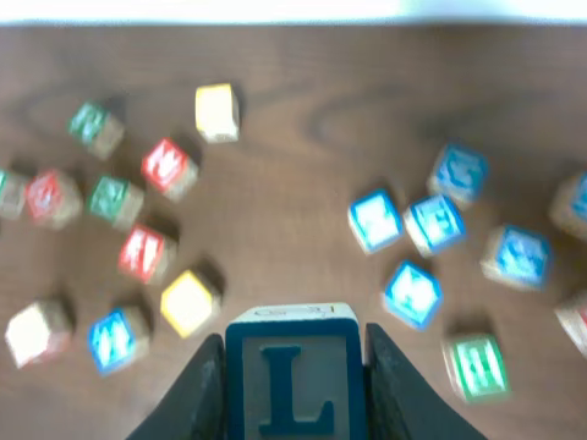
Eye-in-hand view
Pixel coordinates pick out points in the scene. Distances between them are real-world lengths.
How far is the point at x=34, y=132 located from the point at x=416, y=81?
~14.1 inches

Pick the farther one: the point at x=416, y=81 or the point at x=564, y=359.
The point at x=416, y=81

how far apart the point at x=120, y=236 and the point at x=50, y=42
~8.7 inches

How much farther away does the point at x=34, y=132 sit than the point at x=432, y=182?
~2.7 inches

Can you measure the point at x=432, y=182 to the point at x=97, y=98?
~12.3 inches

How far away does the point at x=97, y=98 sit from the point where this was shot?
~14.6 inches

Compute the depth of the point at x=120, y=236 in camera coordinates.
~13.5 inches

